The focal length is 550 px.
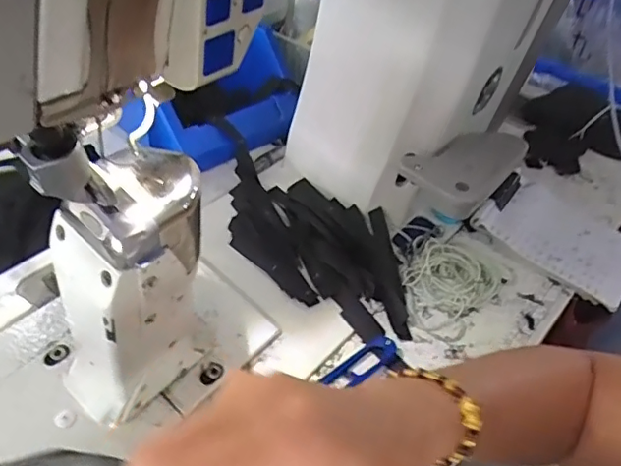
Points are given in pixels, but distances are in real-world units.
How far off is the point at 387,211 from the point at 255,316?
0.166m

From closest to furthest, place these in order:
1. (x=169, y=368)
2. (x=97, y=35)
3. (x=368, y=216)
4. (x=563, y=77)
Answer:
(x=97, y=35) → (x=169, y=368) → (x=368, y=216) → (x=563, y=77)

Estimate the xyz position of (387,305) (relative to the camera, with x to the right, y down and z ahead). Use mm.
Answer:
(64, 60, 457)

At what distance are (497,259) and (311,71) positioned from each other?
0.242 metres

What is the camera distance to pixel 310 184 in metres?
0.540

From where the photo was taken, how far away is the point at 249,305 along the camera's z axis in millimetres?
434

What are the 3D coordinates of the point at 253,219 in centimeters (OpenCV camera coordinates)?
(-5.2, -1.2, 49.4)

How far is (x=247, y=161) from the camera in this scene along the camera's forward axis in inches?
21.11

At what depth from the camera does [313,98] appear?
484mm

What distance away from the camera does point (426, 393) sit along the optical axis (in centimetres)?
25.2

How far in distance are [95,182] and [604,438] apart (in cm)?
31.3

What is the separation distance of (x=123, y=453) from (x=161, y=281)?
0.139 metres

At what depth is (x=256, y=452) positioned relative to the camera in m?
0.164

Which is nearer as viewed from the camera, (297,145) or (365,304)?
(365,304)

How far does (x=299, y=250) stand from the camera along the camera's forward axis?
480 millimetres

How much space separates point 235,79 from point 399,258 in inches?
11.13

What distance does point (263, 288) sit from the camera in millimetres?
453

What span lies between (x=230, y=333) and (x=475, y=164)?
0.779 feet

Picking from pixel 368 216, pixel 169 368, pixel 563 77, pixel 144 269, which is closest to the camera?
pixel 144 269

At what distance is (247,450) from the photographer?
0.164 meters

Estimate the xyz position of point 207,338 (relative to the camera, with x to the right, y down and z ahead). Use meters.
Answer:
(-0.076, 0.078, 0.403)

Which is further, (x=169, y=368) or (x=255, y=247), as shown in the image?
(x=255, y=247)

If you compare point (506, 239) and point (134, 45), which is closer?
point (134, 45)
